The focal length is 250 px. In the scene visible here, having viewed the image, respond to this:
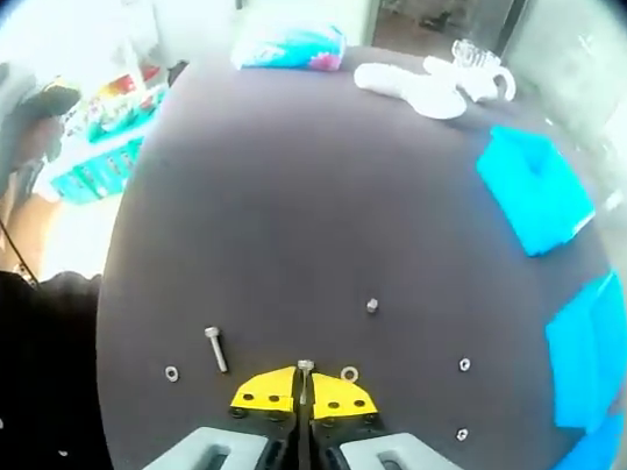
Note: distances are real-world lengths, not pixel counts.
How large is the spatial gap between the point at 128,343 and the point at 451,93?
381mm

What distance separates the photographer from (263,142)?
0.198m

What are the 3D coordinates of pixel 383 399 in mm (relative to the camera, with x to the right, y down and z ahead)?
(40, 92, 112)

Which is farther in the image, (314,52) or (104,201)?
(104,201)

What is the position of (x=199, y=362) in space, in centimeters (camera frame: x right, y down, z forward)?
(-6.5, 7.1, 11.6)

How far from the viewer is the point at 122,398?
0.095 meters

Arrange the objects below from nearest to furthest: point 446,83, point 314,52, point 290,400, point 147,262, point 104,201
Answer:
point 290,400 < point 147,262 < point 446,83 < point 314,52 < point 104,201

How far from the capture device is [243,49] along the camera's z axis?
10.04 inches

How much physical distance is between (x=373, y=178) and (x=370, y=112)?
3.84 inches

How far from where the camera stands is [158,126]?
0.699 ft

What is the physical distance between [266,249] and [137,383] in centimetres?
12.4

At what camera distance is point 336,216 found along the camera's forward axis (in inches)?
6.53

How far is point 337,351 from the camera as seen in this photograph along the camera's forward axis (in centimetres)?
12.5

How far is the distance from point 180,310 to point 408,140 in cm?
23.6

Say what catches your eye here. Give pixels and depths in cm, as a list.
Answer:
- dark table [310,190]: 17.5 cm
- nut [372,306]: 13.3 cm

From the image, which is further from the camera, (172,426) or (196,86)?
(196,86)

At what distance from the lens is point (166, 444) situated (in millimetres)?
86

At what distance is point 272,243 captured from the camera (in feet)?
0.504
